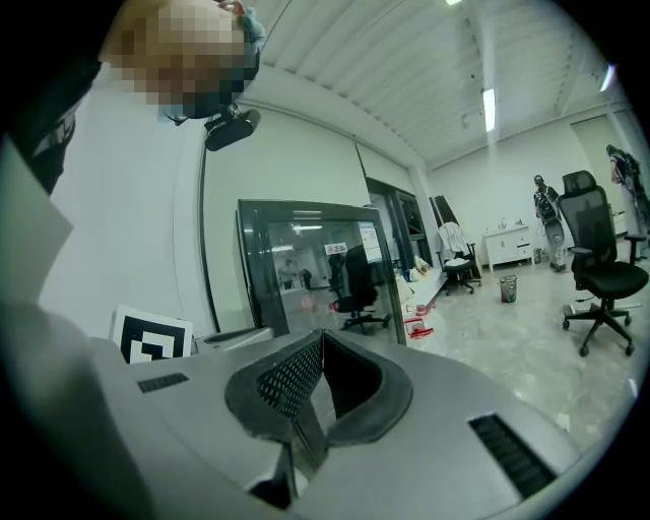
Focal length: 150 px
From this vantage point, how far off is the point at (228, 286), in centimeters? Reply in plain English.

Measured from the camera, the point at (228, 286) is 79.5 centimeters away.

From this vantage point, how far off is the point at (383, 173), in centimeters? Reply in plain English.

Measured from the camera, the point at (383, 173) is 227.4 centimeters away.

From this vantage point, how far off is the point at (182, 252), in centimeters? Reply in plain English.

Measured from the camera, the point at (182, 252) is 55.0 centimeters away.

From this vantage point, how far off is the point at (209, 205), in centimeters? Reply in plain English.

Measured from the camera, the point at (209, 205) is 80.0 centimeters away.

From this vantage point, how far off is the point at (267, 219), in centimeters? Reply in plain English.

Measured from the camera, the point at (267, 219) is 25.6 centimeters away.

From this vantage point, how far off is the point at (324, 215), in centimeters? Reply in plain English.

Measured from the camera, the point at (324, 215) is 32.6 centimeters away.

